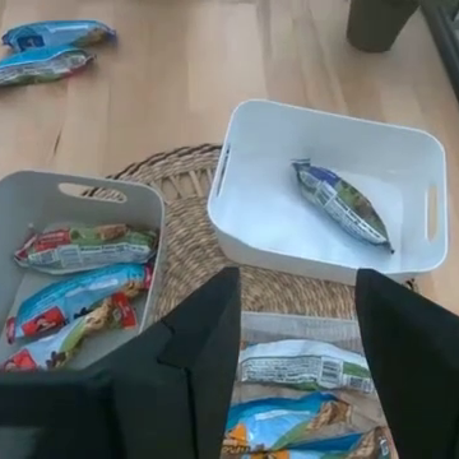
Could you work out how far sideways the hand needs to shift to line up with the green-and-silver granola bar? 3 inches right
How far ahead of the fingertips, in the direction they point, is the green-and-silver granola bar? 12 inches
